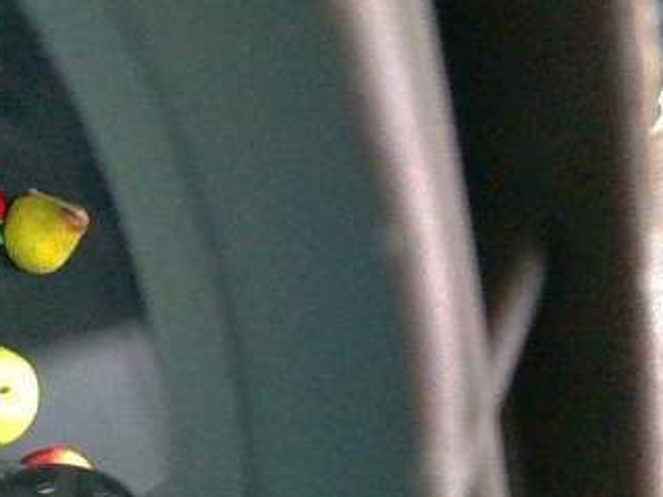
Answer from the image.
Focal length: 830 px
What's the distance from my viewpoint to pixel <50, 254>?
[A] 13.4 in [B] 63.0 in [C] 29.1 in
C
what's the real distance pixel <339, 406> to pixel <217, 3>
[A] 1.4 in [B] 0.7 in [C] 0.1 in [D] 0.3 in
A
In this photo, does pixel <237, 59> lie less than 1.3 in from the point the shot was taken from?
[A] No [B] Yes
A
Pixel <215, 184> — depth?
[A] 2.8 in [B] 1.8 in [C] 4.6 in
A
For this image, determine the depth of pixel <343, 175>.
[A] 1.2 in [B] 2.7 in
B
